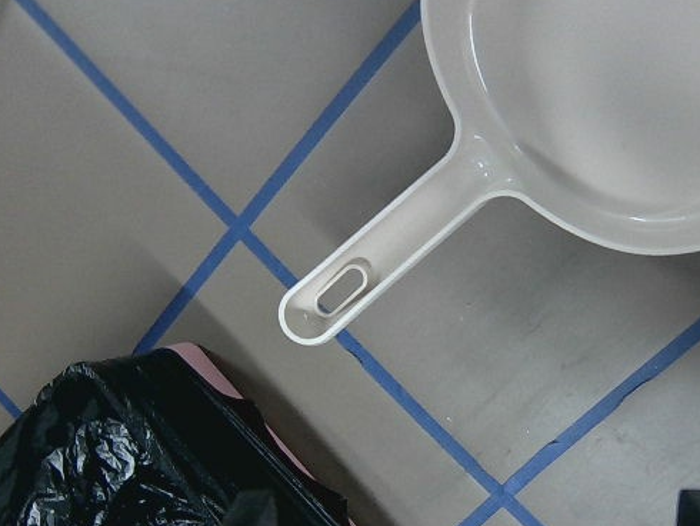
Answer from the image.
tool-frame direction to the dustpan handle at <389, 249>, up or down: up
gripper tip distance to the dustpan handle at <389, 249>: 18.1 centimetres
